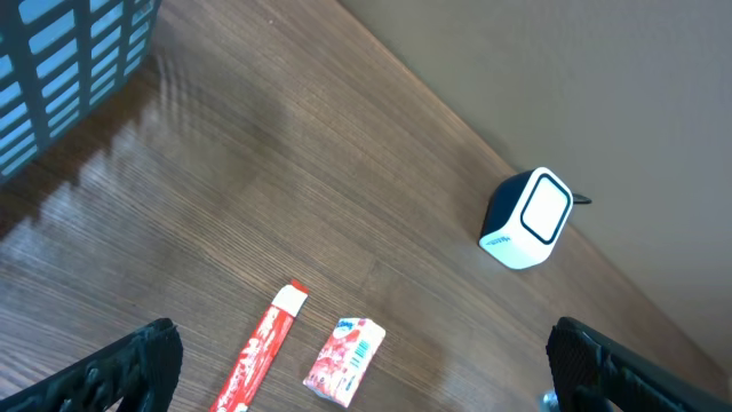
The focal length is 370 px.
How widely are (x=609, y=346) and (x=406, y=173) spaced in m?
0.420

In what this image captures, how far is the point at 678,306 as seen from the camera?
72.6 cm

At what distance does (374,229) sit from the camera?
0.438m

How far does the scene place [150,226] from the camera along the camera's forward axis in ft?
1.037

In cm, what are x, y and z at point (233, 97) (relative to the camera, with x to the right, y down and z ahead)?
(-13.9, -11.4, 38.8)

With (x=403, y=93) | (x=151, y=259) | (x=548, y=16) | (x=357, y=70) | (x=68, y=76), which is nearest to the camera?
(x=68, y=76)

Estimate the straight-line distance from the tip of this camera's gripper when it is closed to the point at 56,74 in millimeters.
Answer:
223

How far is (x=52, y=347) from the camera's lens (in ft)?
0.864

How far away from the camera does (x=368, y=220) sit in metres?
0.438

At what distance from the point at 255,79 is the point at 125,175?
0.168 m

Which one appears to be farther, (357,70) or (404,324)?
(357,70)

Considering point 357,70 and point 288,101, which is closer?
point 288,101

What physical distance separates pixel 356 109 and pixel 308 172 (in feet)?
0.383

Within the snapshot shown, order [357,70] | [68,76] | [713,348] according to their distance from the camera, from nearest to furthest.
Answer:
[68,76] → [357,70] → [713,348]

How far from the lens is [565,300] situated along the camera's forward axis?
60.0 centimetres

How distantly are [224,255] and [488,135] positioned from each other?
17.21 inches

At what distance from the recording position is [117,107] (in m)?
0.327

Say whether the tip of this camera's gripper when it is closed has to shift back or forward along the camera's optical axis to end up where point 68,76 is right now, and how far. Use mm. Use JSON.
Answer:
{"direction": "forward", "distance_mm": 115}

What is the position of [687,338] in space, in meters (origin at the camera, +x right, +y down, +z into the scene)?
(0.695, 0.284, 0.795)

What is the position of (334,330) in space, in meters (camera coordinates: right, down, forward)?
(-0.032, 0.122, 0.366)

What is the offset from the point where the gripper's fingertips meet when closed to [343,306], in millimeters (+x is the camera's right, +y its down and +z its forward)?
(-23, 71, 297)

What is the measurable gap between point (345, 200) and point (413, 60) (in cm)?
25.0

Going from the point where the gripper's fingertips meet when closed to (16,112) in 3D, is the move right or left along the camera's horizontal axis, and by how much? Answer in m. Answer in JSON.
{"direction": "left", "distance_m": 0.182}

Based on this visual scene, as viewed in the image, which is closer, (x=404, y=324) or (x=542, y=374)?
(x=404, y=324)

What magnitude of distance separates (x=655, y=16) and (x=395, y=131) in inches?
11.91

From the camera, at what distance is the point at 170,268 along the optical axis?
0.316 m

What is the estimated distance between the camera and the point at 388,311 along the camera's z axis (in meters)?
0.419
